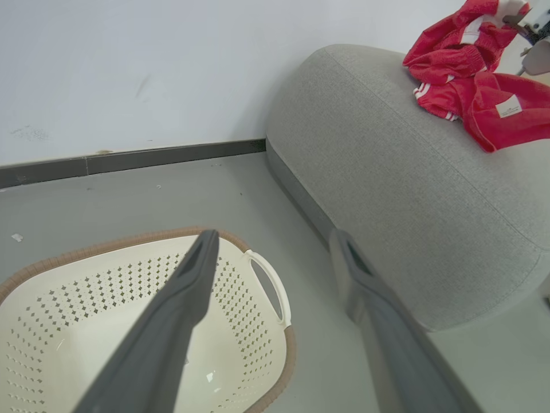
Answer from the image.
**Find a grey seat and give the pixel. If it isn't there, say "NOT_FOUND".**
(401, 189)

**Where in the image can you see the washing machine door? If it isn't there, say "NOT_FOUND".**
NOT_FOUND

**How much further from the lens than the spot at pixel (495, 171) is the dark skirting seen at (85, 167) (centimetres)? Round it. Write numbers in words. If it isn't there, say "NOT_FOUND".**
fourteen centimetres

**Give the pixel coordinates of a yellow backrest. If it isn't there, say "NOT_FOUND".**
NOT_FOUND

